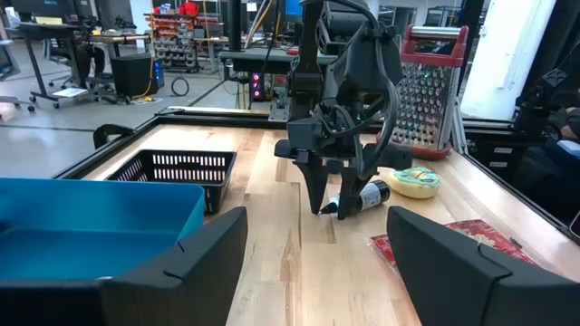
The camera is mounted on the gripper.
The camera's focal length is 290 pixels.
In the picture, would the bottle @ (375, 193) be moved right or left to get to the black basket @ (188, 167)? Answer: left
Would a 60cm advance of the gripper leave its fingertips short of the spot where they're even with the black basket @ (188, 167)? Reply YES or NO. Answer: NO
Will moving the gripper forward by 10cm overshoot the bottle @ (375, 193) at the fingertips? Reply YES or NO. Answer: NO
